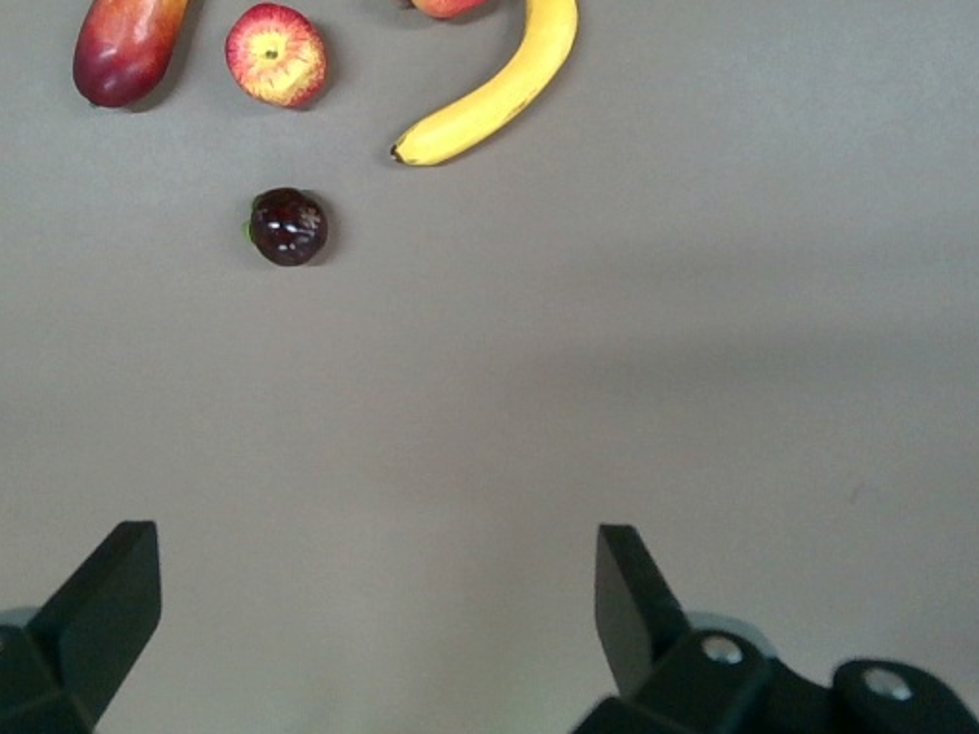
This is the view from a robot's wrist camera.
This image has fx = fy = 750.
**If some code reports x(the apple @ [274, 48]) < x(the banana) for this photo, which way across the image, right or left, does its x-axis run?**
right

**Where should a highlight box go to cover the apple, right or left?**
left

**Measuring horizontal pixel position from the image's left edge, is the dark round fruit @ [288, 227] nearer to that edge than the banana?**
yes

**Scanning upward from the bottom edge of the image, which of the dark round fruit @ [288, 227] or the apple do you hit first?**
the dark round fruit

